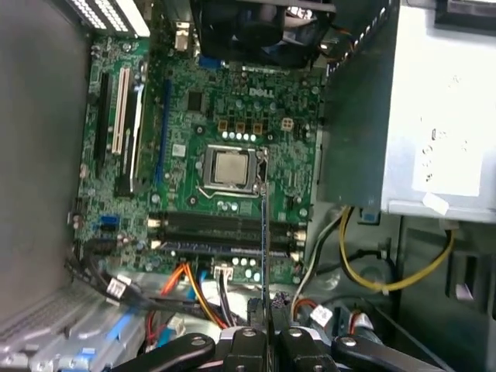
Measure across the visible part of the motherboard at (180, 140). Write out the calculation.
Actual size ≈ 24.4 cm
Edge pixels: (85, 129), (315, 157)
Apparent size = √((315 − 85)² + (157 − 129)²) = 232 px
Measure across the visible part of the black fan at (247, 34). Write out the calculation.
Actual size ≈ 9.5 cm
Edge pixels: (198, 34), (324, 34)
Apparent size = 324 − 198 = 126 px
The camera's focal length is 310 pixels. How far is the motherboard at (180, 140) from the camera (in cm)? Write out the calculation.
Depth = focal length × actual size / apparent size = 310 × 24.4 / 232 = 32.6 cm
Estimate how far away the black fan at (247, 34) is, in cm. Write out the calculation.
Depth = focal length × actual size / apparent size = 310 × 9.5 / 126 = 23.4 cm
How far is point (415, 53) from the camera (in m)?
0.190
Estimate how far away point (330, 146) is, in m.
0.309
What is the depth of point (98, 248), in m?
0.284
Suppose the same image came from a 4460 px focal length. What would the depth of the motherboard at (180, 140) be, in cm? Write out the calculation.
Depth = focal length × actual size / apparent size = 4460 × 24.4 / 232 = 469.1 cm
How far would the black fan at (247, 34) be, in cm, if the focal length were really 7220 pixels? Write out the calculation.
Depth = focal length × actual size / apparent size = 7220 × 9.5 / 126 = 544.4 cm
